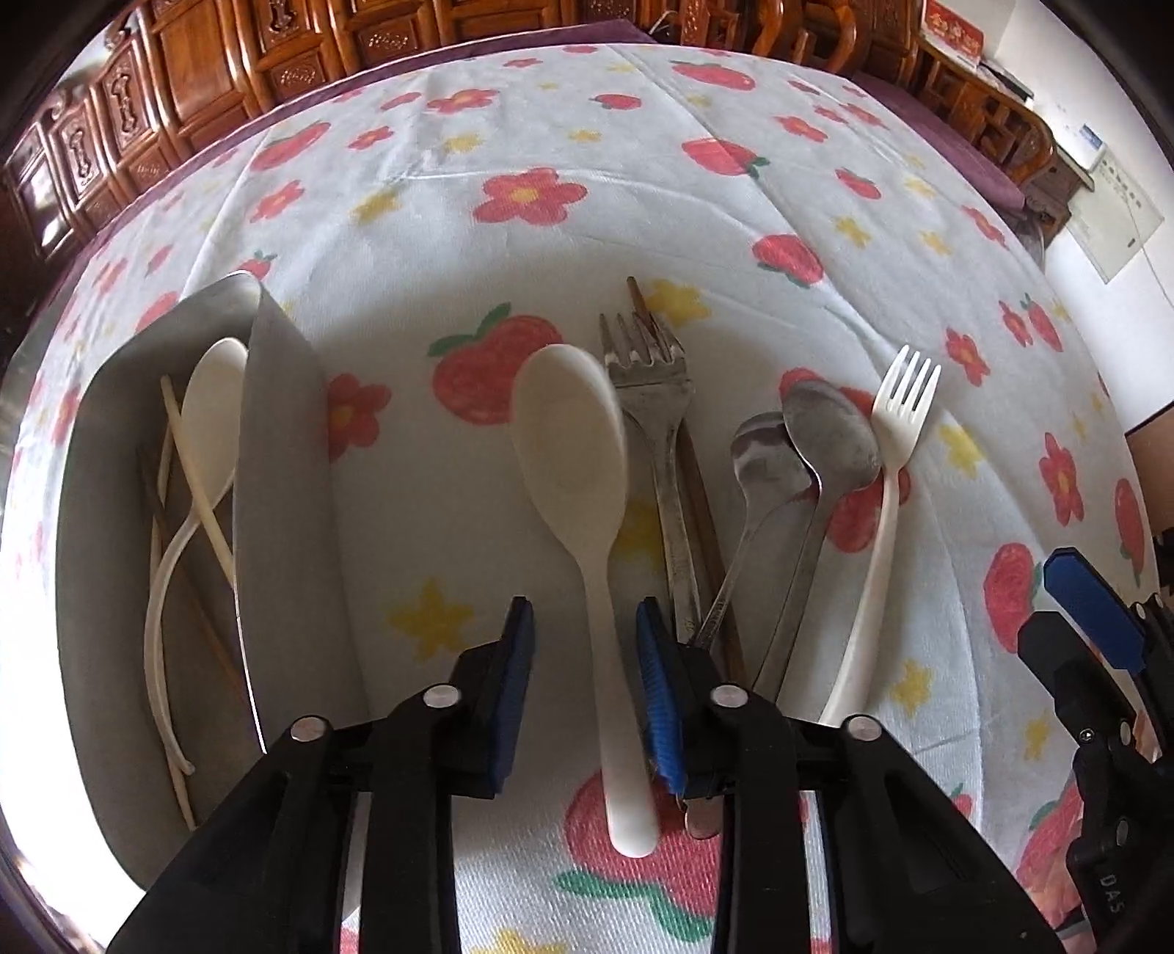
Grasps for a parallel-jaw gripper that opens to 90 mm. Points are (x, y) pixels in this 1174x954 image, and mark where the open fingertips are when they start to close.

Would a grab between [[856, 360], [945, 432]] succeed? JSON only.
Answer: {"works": true}

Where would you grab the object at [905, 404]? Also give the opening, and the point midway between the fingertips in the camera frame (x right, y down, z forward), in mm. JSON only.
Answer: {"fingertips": [[864, 354], [941, 416]], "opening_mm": 45, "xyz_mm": [133, -48, 150]}

